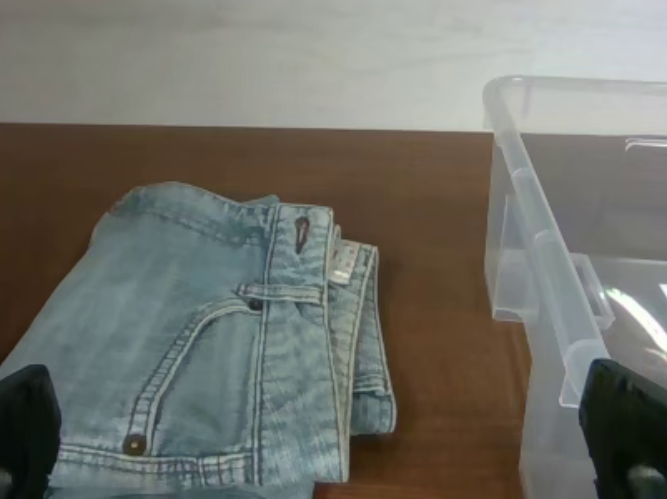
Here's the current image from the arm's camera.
Query: Along the approach vector, what's the offset from the TCP to the light blue jeans at 210,350 (centimeters)?
Result: 15 cm forward.
Query: quick check: the light blue jeans at 210,350 left or right of the tool tip
Result: Looks like left.
